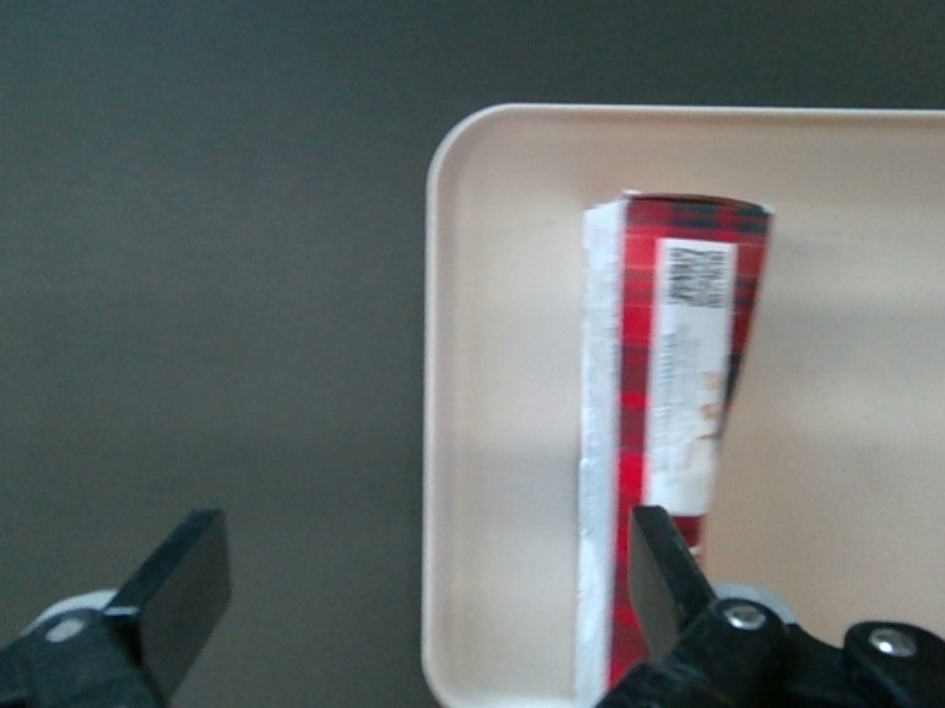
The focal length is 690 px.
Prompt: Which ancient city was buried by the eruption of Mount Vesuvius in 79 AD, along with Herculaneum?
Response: It was Pompeii.

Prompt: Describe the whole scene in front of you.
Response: A pale, round-cornered tray sits on a plain dark grey surface and runs out of view on the right. Inside it lies a red tartan-patterned package with a white side and a white label carrying a square printed code. Two black gripper fingers reach in from the bottom, one over the dark surface and one in front of the package.

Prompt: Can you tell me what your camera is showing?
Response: I see a red plaid package with a white label lying in a pale tray on a dark surface, with my gripper's fingers at the bottom of the view.

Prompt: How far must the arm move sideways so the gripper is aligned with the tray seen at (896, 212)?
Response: Right by 18.2 centimetres

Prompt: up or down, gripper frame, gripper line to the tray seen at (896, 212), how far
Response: Up by 6.5 centimetres

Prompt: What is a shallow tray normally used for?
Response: It is normally used for holding or carrying things.

